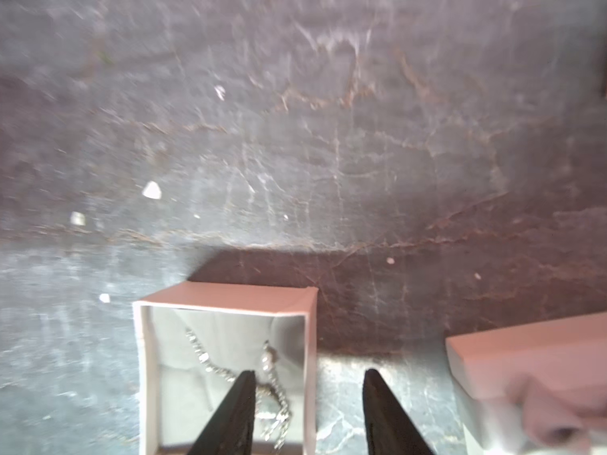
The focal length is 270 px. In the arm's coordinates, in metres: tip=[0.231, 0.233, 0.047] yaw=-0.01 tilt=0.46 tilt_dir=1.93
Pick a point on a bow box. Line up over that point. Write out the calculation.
Bow box: at (556, 367)
Going straight down, the gripper lands at: (314, 363)
Gap right in the picture ≈ 0.092 m
Gap up in the picture ≈ 0.004 m
Picture right, in the arm's axes = (cos(yaw), sin(yaw)) = (cos(-0.01), sin(-0.01)) = (1.000, -0.010)
Picture up, in the arm's axes = (-sin(yaw), cos(yaw)) = (0.010, 1.000)
Move = gap right · picture right + gap up · picture up = 0.092 · (1.000, -0.010) + 0.004 · (0.010, 1.000) = (0.092, 0.003) m
New position = tip + move = (0.231, 0.233) + (0.092, 0.003) = (0.323, 0.236) m
Length of the move = √(0.092² + 0.003²) = 0.092 m
Lined up already (within 0.02 m)? 0.092 ≥ 0.02, so no
